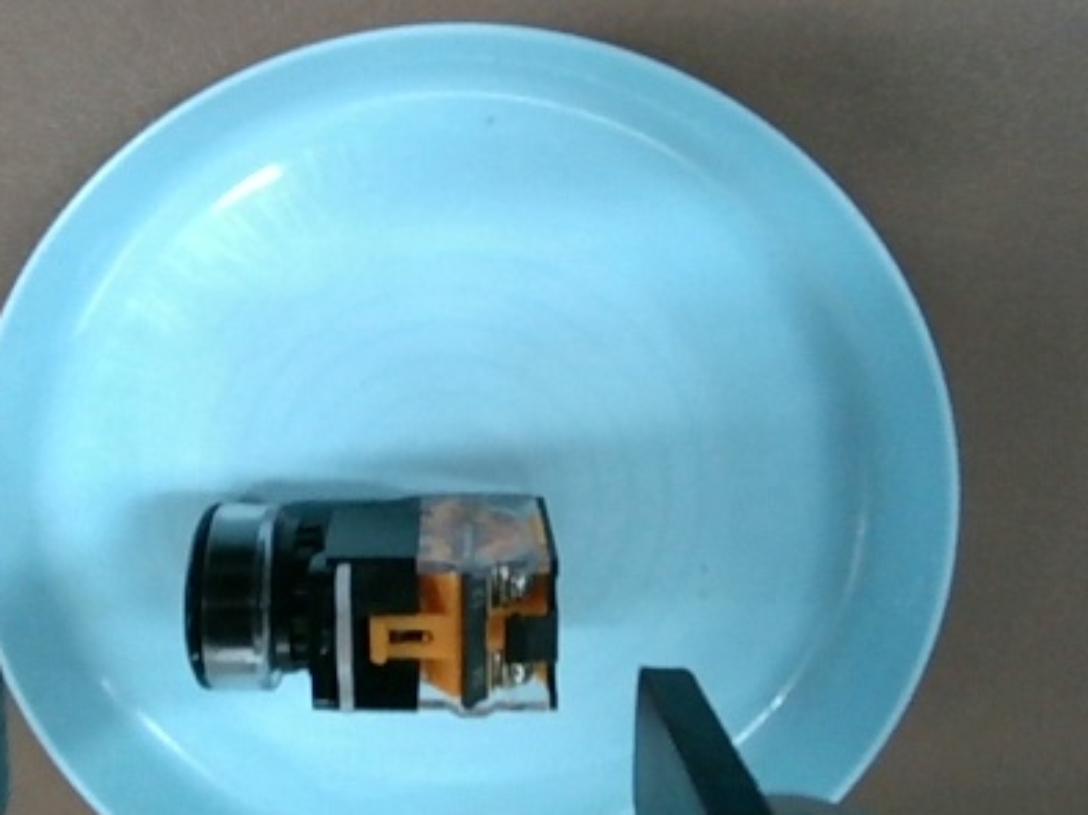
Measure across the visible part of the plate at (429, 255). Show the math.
Actual size ≈ 18.4 cm
Opposite edges: (48, 747), (866, 222)
Size in the image = √((866 - 48)² + (747 - 222)²) = 972 px
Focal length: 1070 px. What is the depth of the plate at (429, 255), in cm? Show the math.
Distance = focal length × actual size / size in the image = 1070 × 18.4 / 972 = 20.3 cm
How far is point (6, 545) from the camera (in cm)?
20.9
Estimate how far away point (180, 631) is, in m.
0.22
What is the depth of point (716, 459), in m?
0.21
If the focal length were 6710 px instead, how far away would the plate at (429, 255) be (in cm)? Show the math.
Distance = focal length × actual size / size in the image = 6710 × 18.4 / 972 = 127.0 cm
